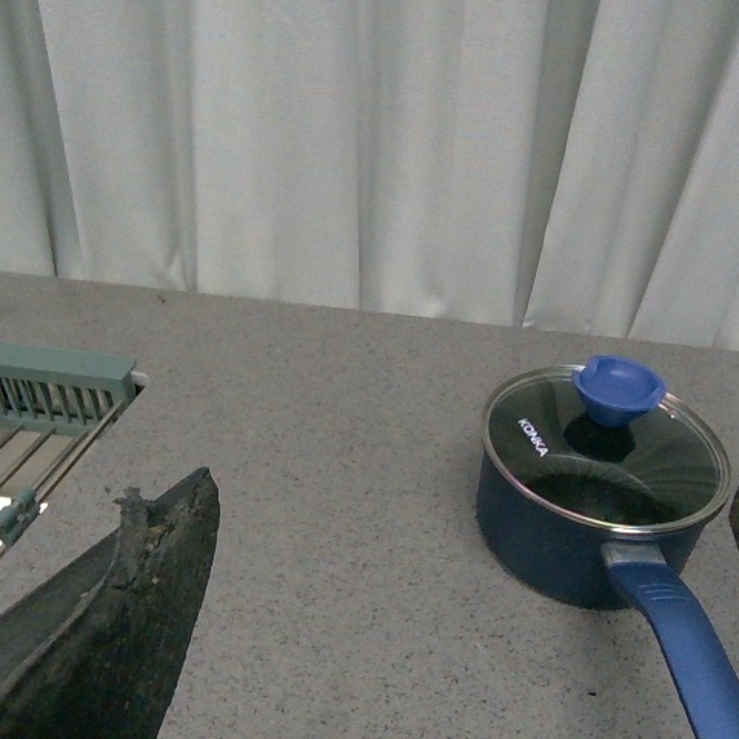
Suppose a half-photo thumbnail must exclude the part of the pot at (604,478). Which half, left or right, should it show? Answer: left
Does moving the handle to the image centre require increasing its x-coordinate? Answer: no
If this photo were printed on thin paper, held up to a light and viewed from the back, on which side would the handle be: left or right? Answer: left
